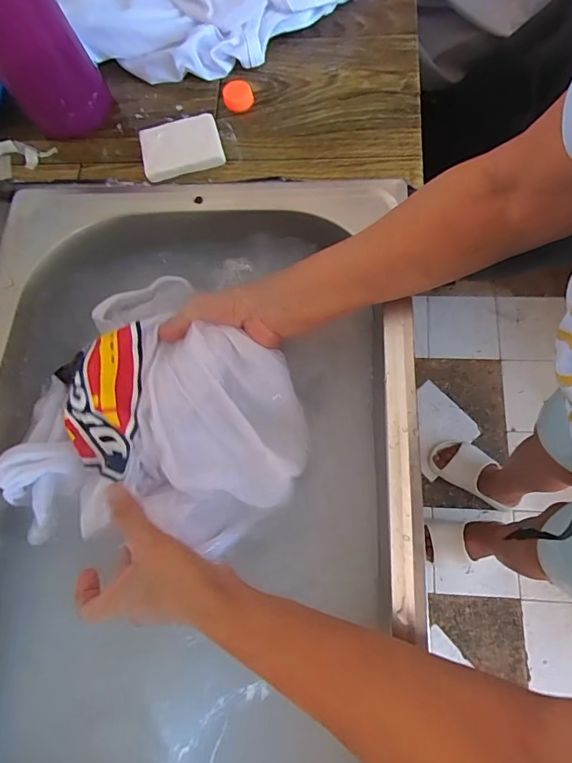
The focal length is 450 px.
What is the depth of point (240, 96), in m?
0.479
